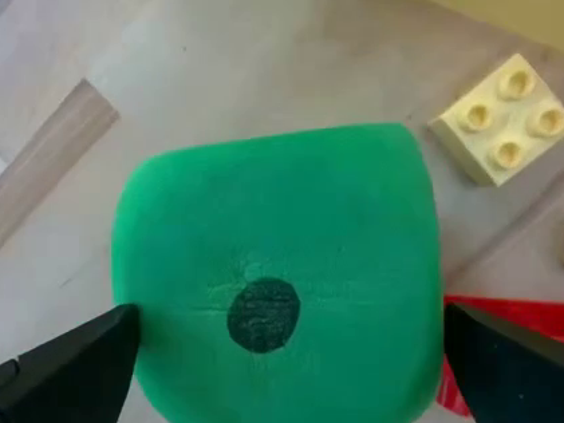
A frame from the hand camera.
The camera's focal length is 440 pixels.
the red block at pixel <552, 320> gripper-relative location: Right by 10 centimeters, down by 2 centimeters, forward by 4 centimeters
the pale yellow block at pixel <503, 119> vs the green die at pixel <277, 289> nearest fingers: The green die
